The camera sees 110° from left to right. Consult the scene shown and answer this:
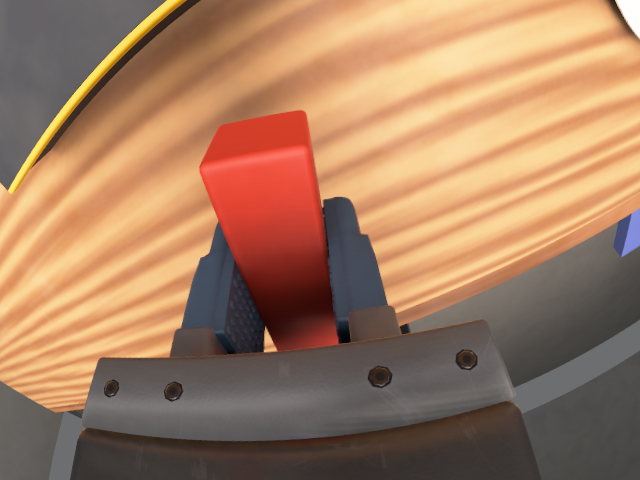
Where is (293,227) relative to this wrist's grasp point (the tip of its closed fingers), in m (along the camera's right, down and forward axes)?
(0.004, -0.004, -0.041)

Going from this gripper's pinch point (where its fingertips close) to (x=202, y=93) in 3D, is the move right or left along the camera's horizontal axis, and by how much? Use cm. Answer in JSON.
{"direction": "left", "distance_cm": 5.8}

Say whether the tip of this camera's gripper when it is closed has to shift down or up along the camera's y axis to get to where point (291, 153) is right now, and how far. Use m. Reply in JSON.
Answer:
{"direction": "up", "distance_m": 0.021}

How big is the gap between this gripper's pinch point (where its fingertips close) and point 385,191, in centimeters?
11.9

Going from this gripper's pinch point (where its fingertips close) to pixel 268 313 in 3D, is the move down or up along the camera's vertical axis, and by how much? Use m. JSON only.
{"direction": "down", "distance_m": 0.025}

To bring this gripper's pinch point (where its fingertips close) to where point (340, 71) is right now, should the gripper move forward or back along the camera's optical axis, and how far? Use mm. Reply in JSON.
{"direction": "forward", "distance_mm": 40}

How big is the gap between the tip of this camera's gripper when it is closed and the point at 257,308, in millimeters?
31

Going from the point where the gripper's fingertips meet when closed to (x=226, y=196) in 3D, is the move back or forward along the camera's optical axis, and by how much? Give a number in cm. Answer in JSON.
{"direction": "back", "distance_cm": 5.0}

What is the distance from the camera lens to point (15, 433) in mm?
2127

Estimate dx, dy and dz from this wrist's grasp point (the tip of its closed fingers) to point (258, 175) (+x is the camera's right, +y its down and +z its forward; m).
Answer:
(-0.004, -0.017, -0.053)

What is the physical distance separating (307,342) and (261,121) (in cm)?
8.6

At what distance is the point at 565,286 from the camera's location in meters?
1.820

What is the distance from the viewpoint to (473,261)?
0.285 meters

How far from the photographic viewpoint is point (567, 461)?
323.8 cm

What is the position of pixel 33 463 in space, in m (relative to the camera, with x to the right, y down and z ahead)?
(-3.241, 2.529, 2.124)

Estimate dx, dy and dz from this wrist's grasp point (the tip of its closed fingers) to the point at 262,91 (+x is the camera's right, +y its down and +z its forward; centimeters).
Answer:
(-2.2, -8.7, 4.5)

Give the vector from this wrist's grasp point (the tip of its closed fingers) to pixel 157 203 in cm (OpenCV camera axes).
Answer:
(-10.7, -2.8, 9.0)

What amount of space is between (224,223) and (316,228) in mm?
25

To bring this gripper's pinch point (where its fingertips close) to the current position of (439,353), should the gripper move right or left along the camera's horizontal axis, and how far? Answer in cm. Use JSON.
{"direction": "right", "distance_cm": 3.5}

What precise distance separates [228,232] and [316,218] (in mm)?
25
